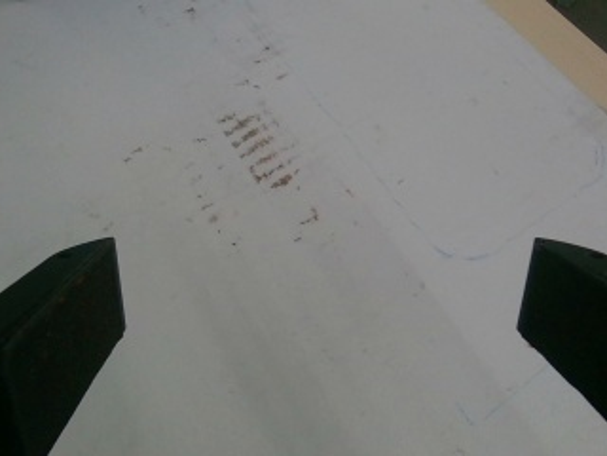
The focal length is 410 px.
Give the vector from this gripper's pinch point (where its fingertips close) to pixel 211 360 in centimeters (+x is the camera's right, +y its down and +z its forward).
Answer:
(-5.6, 7.0, 12.4)

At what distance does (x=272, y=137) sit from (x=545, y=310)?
0.241m

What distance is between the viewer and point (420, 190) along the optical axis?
0.983 ft

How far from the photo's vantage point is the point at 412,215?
29.1cm

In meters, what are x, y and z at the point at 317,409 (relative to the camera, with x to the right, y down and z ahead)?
(0.008, 0.102, 0.234)

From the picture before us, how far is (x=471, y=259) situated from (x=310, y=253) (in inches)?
4.29

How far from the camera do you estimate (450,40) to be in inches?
14.32

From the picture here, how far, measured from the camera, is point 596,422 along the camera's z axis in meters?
0.250

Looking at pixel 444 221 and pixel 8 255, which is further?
pixel 444 221

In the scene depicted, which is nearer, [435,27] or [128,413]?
[128,413]

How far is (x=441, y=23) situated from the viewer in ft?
1.218

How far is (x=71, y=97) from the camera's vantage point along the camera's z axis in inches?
11.65

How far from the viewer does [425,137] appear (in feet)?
1.047

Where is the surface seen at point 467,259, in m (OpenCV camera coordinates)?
(0.110, 0.021, 0.283)

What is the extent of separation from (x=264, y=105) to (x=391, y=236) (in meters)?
0.137

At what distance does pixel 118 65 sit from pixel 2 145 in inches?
4.03

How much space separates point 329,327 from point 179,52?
24.3 centimetres

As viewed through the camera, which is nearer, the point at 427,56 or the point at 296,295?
the point at 296,295

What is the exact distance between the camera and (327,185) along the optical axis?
0.958ft

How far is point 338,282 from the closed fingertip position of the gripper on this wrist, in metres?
0.156

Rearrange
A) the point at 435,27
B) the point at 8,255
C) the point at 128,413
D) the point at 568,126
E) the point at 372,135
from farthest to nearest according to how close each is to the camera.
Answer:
the point at 435,27 > the point at 568,126 > the point at 372,135 > the point at 8,255 > the point at 128,413

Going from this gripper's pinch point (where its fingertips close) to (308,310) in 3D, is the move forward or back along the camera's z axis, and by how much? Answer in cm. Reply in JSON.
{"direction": "forward", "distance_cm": 14.3}

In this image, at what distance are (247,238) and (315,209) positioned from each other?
5.1 cm

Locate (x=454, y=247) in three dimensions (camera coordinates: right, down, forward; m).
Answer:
(0.102, 0.013, 0.285)

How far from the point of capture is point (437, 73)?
347 mm

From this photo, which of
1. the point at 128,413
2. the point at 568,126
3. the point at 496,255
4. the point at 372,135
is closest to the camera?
the point at 128,413

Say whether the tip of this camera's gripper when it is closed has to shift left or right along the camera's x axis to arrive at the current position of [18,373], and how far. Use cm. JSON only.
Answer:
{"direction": "left", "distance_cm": 4.3}
